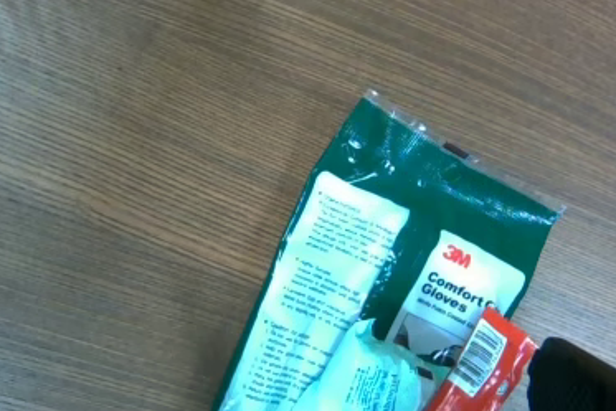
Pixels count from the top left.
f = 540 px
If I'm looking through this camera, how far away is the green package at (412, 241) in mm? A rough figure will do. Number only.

271

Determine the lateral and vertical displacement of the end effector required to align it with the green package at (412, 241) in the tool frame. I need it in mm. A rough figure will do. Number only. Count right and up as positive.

82, -74

